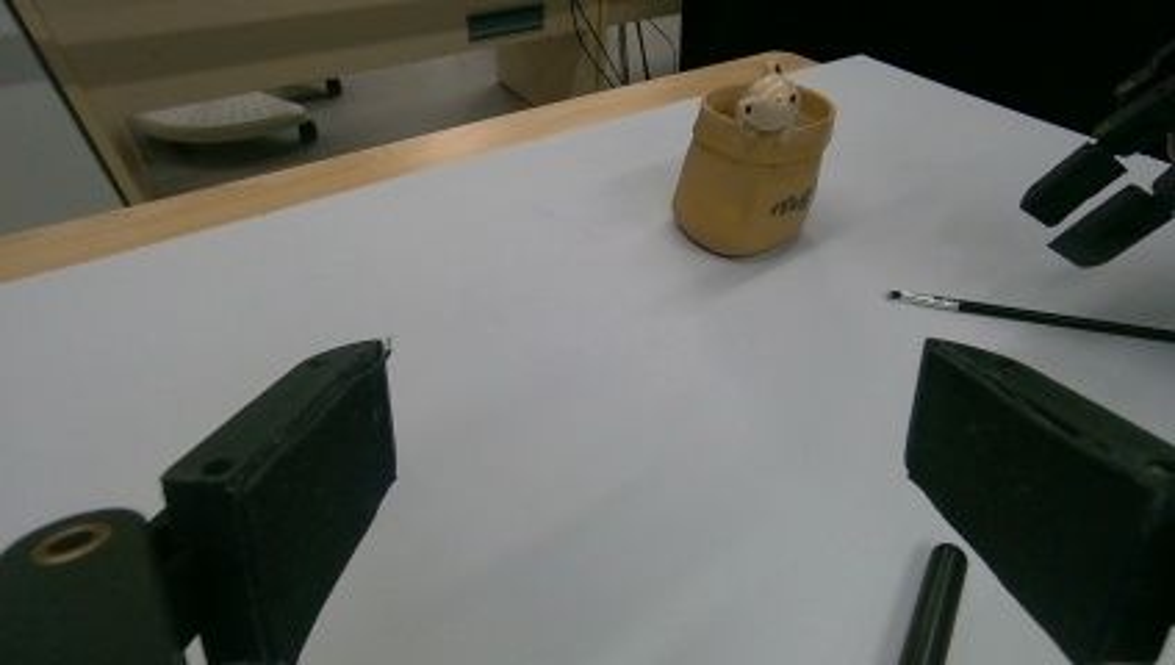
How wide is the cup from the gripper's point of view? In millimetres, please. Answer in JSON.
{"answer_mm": 75}
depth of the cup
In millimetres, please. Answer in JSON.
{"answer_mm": 317}
